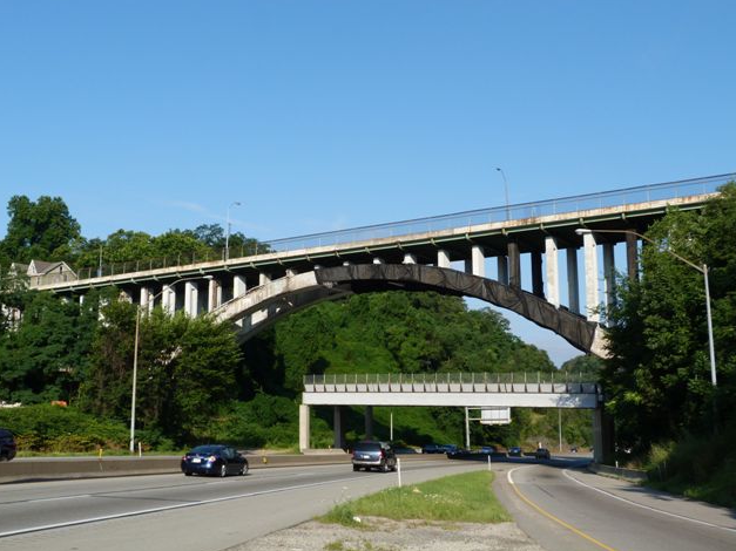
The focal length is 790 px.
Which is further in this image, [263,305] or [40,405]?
[263,305]

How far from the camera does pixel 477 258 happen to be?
5401 cm

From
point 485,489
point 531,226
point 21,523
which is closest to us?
point 21,523

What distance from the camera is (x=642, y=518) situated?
1902 centimetres

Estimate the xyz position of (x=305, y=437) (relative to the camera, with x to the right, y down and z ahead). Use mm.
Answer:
(-5654, 14777, 71513)

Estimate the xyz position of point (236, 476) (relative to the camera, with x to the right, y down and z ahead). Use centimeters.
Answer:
(-559, 857, 3348)

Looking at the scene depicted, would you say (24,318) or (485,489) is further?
(24,318)

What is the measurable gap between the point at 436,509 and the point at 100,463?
18.2 metres

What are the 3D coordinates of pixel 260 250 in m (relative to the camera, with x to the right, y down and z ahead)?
(-9.31, -2.18, 67.83)

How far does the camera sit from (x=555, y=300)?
162 ft

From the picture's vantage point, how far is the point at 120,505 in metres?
18.3

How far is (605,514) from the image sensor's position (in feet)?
66.2

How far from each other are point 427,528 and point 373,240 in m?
44.5

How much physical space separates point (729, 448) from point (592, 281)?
744 inches

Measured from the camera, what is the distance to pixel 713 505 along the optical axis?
941 inches

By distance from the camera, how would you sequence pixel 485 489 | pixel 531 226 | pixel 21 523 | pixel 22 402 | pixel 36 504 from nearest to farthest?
pixel 21 523 → pixel 36 504 → pixel 485 489 → pixel 531 226 → pixel 22 402

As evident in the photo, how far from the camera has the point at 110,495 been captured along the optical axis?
70.1 ft

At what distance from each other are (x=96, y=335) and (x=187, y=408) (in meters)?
9.18

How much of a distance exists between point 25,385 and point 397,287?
3103 centimetres

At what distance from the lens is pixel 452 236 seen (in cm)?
5449

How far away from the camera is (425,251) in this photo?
2311 inches

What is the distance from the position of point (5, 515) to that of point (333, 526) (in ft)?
20.9
